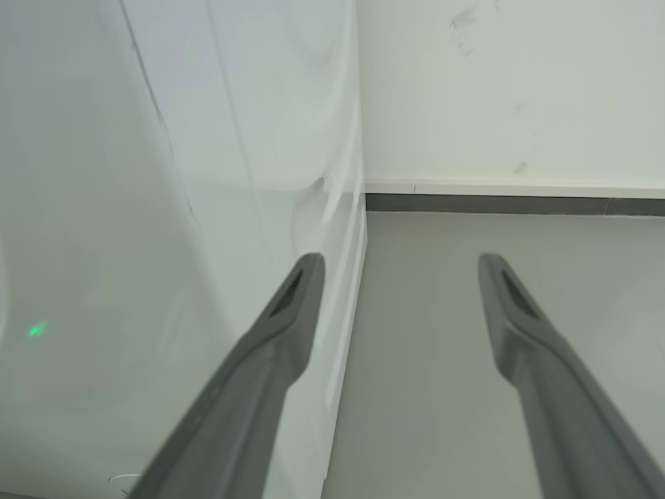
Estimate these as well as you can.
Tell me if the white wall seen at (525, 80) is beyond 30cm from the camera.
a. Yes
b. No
a
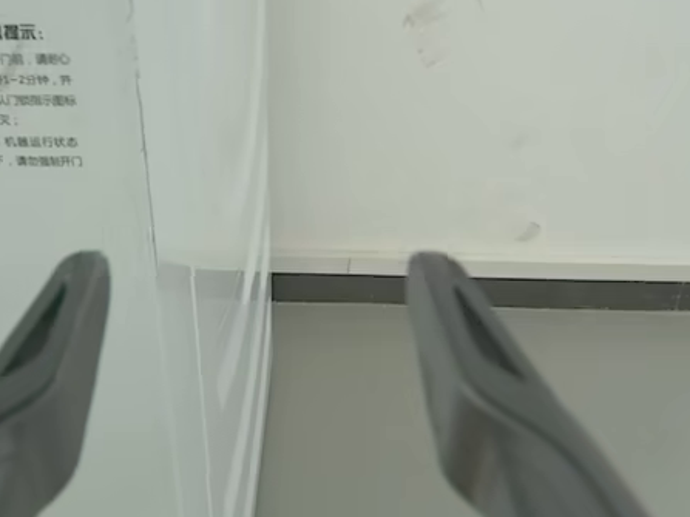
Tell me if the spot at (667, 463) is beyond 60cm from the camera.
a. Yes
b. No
a
